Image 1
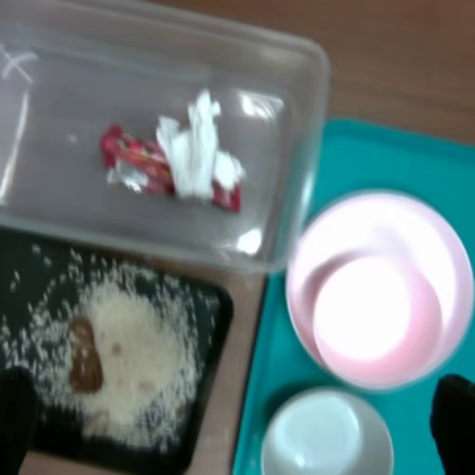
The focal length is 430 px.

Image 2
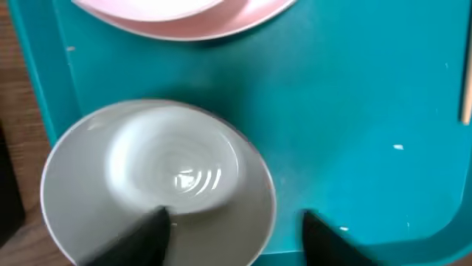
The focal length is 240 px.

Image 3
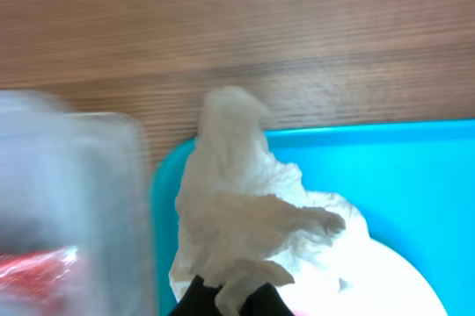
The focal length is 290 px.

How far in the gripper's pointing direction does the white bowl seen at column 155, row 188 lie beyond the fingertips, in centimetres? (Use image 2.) Approximately 6.3 centimeters
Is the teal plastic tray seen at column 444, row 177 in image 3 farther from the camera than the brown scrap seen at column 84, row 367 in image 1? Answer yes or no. No
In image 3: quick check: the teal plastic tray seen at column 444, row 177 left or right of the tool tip Right
